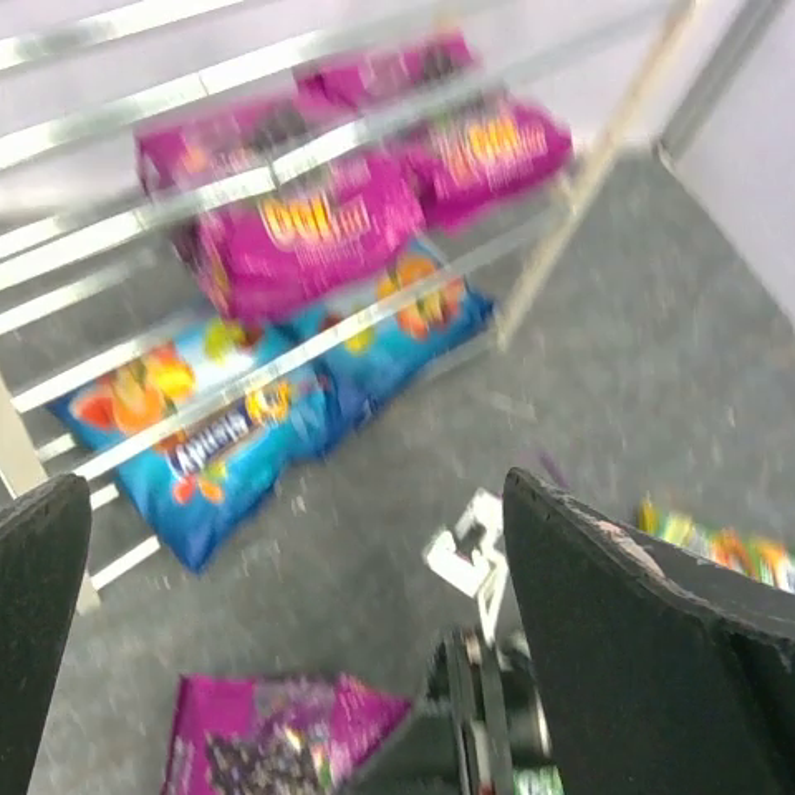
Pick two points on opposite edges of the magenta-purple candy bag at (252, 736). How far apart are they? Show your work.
True size ≈ 9.5 cm
Edges: (172, 735), (327, 737)
Size in pixels = √((327 - 172)² + (737 - 735)²) = 155 px
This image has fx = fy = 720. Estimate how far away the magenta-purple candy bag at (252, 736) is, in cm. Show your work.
Depth = focal length × true size / size in pixels = 720 × 9.5 / 155 = 44.1 cm
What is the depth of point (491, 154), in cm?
47.3
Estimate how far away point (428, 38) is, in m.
0.54
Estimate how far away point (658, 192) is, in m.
0.87
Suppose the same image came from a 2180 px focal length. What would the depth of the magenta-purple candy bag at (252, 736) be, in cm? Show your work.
Depth = focal length × true size / size in pixels = 2180 × 9.5 / 155 = 133.6 cm
